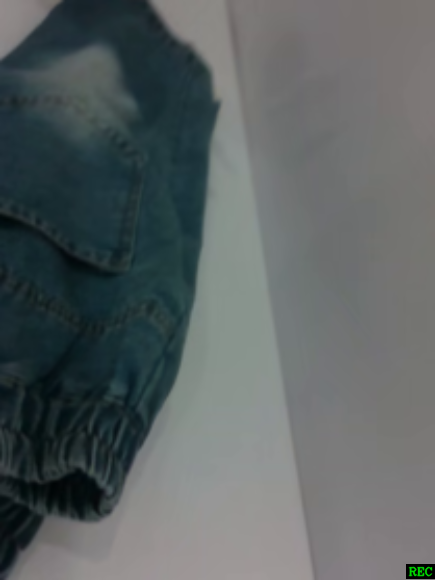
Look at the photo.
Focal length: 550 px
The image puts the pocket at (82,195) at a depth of 33.8 cm.
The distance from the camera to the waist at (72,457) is 23.9 cm.
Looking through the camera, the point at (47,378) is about 26.6 cm away.
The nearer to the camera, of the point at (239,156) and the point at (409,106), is the point at (409,106).
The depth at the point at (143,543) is 29.6 cm.
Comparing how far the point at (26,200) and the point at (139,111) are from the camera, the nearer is the point at (26,200).
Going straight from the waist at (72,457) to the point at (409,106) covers 33.7 cm.
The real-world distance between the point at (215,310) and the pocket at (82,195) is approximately 14.4 cm.
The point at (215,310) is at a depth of 43.2 cm.
